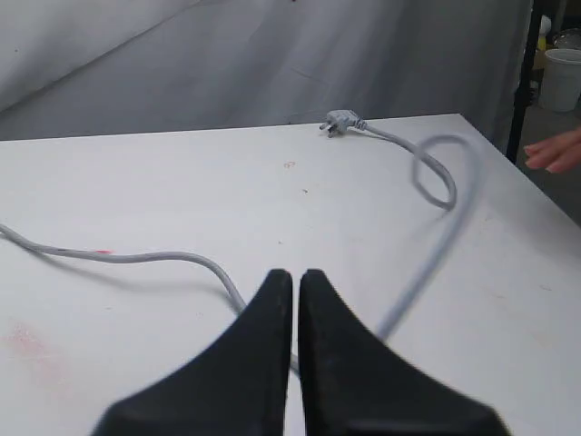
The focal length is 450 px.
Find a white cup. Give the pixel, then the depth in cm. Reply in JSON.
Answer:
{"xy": [563, 80], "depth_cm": 233.1}

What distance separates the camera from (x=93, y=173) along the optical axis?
0.57m

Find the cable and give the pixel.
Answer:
(163, 257)

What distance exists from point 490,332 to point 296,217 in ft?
0.70

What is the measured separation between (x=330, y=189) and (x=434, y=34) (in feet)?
1.90

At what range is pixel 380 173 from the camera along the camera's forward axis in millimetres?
547

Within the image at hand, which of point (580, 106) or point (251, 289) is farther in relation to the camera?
point (580, 106)

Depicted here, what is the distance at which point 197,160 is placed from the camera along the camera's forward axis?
1.947 feet

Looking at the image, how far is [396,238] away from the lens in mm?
439

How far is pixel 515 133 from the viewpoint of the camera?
898 millimetres

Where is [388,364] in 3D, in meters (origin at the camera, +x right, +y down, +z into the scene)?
(0.016, 0.026, 0.072)

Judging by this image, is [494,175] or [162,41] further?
[162,41]

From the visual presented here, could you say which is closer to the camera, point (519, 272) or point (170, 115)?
point (519, 272)

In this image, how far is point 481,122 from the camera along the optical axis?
991 millimetres

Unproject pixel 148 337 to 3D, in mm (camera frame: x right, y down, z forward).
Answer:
(-108, 107, 345)

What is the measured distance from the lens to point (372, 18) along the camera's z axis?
92.4 centimetres

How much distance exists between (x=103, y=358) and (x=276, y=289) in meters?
0.28

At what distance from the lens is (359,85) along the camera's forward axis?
1.00 meters

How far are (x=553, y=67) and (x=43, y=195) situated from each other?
253.7cm
